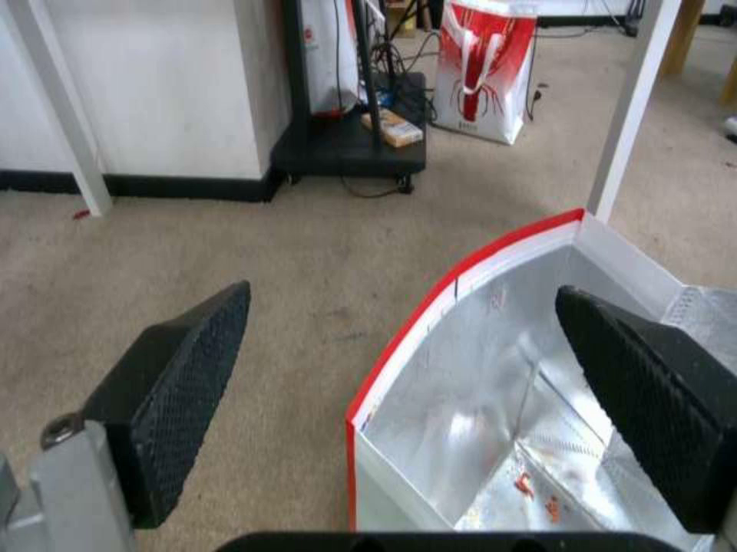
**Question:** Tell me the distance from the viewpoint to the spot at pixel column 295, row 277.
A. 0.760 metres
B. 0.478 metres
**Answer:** A

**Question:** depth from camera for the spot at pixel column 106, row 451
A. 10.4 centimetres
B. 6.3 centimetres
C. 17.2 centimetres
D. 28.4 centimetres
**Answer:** B

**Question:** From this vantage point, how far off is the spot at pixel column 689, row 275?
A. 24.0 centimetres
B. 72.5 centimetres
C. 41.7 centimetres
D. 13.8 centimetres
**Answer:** B

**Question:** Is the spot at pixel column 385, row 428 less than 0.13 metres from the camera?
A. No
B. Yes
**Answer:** A

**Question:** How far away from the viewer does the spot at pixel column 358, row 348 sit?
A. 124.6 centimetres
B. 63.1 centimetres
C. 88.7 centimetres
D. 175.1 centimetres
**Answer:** B

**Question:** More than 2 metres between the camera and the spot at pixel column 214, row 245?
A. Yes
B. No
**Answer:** B

